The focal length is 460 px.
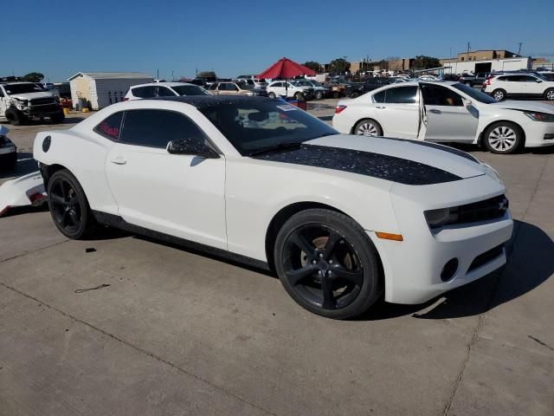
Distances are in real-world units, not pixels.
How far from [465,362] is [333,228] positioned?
42.0 inches

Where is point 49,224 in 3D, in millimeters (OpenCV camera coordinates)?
(-2673, 188, 5422)

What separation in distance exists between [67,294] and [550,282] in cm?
373

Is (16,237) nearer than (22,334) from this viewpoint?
No

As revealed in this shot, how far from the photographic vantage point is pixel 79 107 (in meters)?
29.6

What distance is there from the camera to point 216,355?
2750 millimetres

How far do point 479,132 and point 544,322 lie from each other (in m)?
7.03

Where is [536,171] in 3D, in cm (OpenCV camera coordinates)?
(428, -61, 760)

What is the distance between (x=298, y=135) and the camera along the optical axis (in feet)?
12.9

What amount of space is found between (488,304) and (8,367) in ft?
10.2

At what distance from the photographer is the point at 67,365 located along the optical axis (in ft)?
8.82

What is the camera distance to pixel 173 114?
3.85m

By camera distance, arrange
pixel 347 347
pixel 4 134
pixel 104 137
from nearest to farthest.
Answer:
pixel 347 347 → pixel 104 137 → pixel 4 134

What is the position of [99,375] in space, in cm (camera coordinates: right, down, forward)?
(-100, 94, 259)

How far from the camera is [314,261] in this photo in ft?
9.95

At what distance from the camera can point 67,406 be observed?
93.0 inches

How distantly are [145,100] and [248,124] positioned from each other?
1.06 m

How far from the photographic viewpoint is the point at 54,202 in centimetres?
479

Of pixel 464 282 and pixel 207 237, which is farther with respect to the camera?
pixel 207 237

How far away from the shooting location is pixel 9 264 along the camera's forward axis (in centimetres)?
422

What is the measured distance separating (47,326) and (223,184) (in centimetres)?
154

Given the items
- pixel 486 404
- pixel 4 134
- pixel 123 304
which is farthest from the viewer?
pixel 4 134

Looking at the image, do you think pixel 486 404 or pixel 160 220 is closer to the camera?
pixel 486 404
